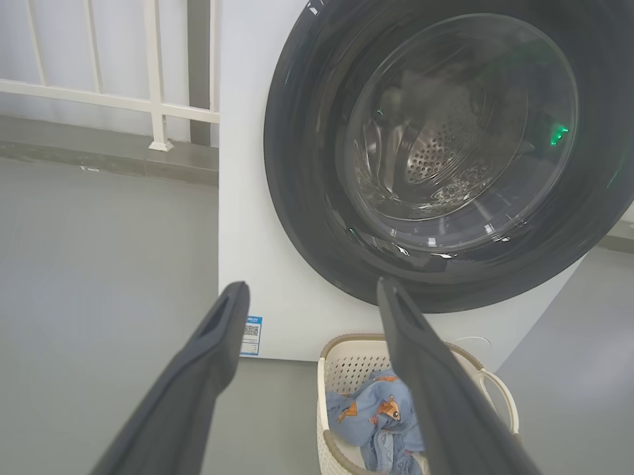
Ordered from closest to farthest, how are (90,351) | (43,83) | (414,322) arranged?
(414,322), (90,351), (43,83)

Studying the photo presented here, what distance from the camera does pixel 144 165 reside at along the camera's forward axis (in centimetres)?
113.8

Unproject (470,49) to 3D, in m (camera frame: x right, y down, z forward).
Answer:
(0.173, -0.211, 0.353)

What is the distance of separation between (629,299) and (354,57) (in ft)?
4.259

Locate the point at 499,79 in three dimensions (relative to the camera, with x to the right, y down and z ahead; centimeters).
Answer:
(22.0, -19.1, 37.9)

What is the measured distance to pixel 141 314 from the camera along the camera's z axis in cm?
65.4

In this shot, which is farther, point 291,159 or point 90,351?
point 90,351

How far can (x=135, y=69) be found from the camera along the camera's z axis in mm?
1049

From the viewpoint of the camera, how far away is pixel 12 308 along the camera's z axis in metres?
0.607

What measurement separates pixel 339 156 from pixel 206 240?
1.986 feet

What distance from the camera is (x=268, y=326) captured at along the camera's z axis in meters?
0.547

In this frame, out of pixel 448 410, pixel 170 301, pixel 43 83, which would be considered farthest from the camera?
pixel 43 83

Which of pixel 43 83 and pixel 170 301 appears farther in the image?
pixel 43 83

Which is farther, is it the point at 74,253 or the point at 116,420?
the point at 74,253

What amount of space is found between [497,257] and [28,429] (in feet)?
2.317

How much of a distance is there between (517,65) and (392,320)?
1.334 feet

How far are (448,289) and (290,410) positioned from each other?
32.5 centimetres

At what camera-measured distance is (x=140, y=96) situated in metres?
1.107

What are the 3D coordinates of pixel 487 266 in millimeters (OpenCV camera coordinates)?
(243, 43, 460)

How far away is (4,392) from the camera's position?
48.2cm

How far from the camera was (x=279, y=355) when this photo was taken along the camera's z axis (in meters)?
0.593

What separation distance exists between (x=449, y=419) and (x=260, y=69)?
14.12 inches

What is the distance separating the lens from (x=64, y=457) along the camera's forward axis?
431 mm
